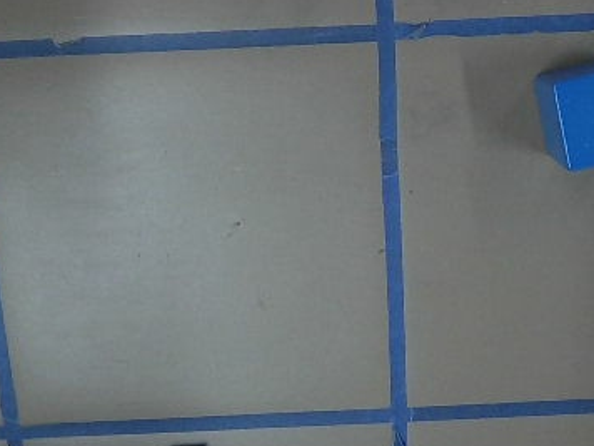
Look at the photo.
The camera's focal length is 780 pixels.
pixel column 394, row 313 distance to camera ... 19 in.
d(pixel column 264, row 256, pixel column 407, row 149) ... 4 in.
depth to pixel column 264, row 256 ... 19 in.
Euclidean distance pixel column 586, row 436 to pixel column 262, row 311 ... 9 in.
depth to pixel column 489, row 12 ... 17 in.
